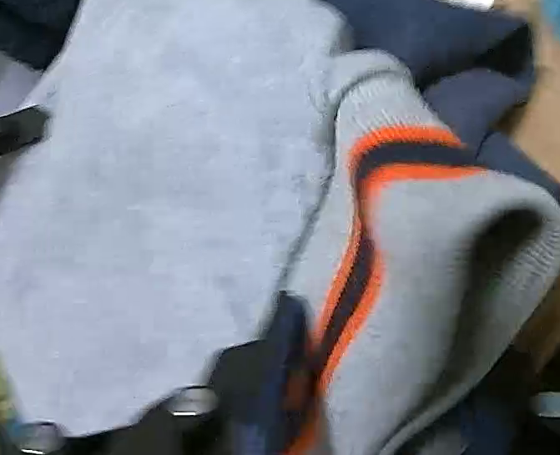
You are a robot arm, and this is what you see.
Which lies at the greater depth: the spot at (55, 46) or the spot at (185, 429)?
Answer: I'd go with the spot at (55, 46).
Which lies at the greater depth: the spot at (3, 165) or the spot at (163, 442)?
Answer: I'd go with the spot at (3, 165).
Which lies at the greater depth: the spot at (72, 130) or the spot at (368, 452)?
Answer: I'd go with the spot at (72, 130).
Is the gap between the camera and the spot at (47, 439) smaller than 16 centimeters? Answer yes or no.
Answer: Yes.
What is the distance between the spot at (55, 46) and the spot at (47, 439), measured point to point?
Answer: Just about 88.9 centimeters.
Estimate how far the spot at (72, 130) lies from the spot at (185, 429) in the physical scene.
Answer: They're about 20.0 centimeters apart.
